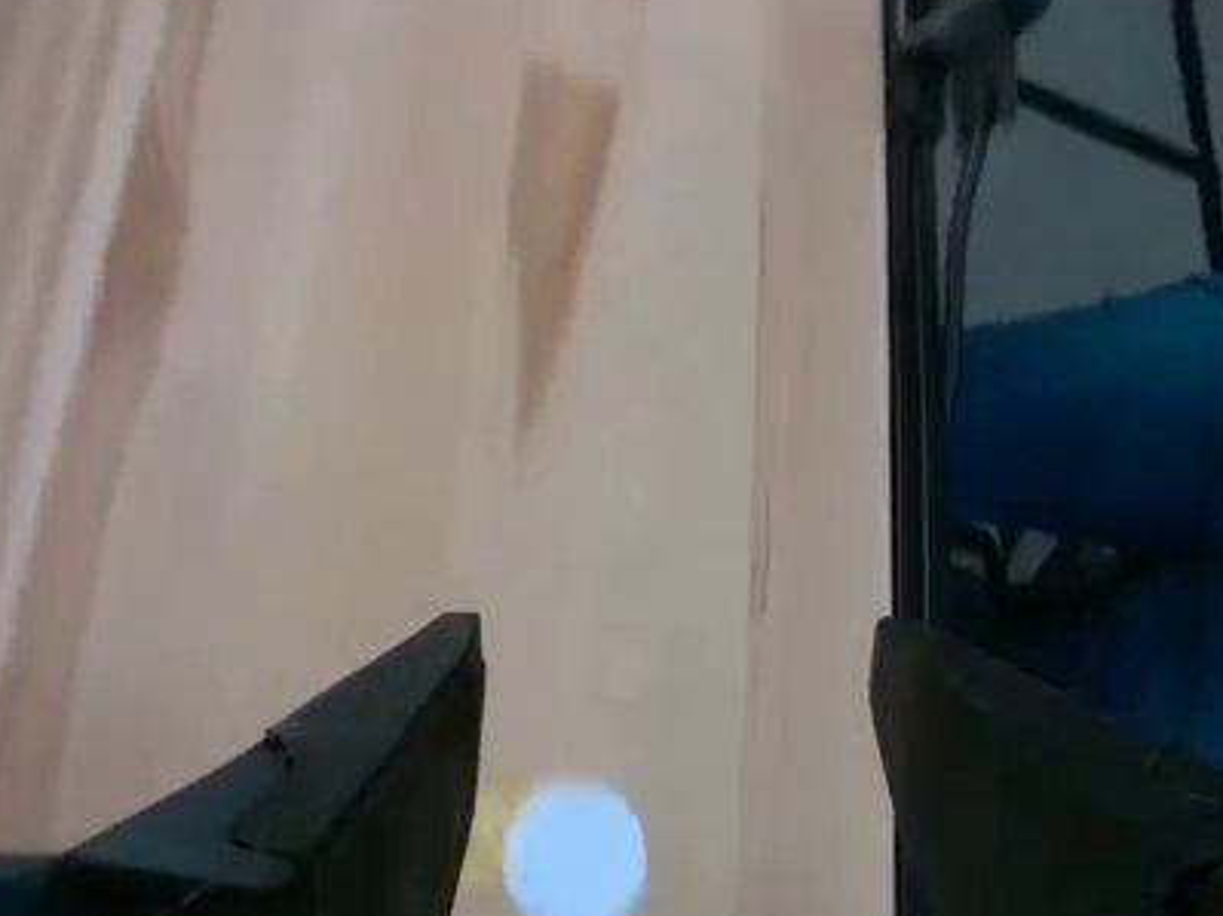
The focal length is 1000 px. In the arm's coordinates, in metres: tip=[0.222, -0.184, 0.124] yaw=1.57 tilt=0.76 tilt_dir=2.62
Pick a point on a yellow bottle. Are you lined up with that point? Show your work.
Yellow bottle: at (574, 856)
Spot straight below the gripper: (392, 732)
Gap right in the image: about 0.048 m
Gap up in the image: about -0.029 m
Image right, in the arm's axes = (cos(yaw), sin(yaw)) = (cos(1.57), sin(1.57)) = (0.001, 1.000)
Image up, in the arm's axes = (-sin(yaw), cos(yaw)) = (-1.000, 0.001)
Move = gap right * image right + gap up * image up = 0.048 * (0.001, 1.000) + (-0.029) * (-1.000, 0.001) = (0.029, 0.048) m
Goal = tip + move = (0.222, -0.184) + (0.029, 0.048) = (0.251, -0.136) m
Distance to move = sqrt(0.029^2 + 0.048^2) = 0.056 m
Lined up (within 0.02 m)? 0.056 >= 0.02, so no
